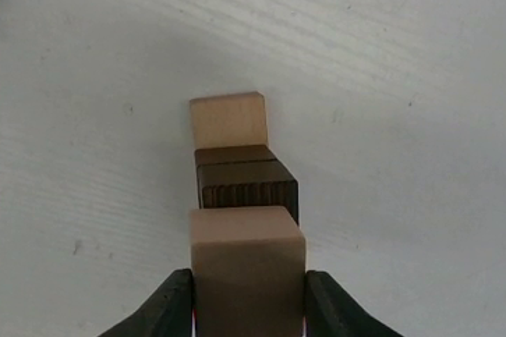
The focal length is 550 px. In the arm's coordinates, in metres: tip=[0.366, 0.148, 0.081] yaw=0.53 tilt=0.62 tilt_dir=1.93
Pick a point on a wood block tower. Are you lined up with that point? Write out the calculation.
Wood block tower: at (244, 181)
Spot straight below the gripper: (252, 269)
Error right in the image ≈ 0.000 m
Error up in the image ≈ 0.020 m
Image right, in the arm's axes = (cos(yaw), sin(yaw)) = (cos(0.53), sin(0.53)) = (0.863, 0.506)
Image up, in the arm's axes = (-sin(yaw), cos(yaw)) = (-0.506, 0.863)
Move = error right · image right + error up · image up = 0.000 · (0.863, 0.506) + 0.020 · (-0.506, 0.863) = (-0.010, 0.017) m
New position = tip + move = (0.366, 0.148) + (-0.010, 0.017) = (0.356, 0.165) m
Distance to move = √((-0.010)² + 0.017²) = 0.01972 m
Lined up (within 0.02 m)? 0.01972 < 0.02, so yes
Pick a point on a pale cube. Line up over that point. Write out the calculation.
Pale cube: at (247, 259)
Spot straight below the gripper: (252, 269)
Error right in the image ≈ -0.003 m
Error up in the image ≈ 0.007 m
Image right, in the arm's axes = (cos(yaw), sin(yaw)) = (cos(0.53), sin(0.53)) = (0.863, 0.506)
Image up, in the arm's axes = (-sin(yaw), cos(yaw)) = (-0.506, 0.863)
Move = error right · image right + error up · image up = -0.003 · (0.863, 0.506) + 0.007 · (-0.506, 0.863) = (-0.006, 0.005) m
New position = tip + move = (0.366, 0.148) + (-0.006, 0.005) = (0.360, 0.153) m
Distance to move = √((-0.006)² + 0.005²) = 0.008 m
Already lined up (within 0.02 m)? 0.008 < 0.02, so yes
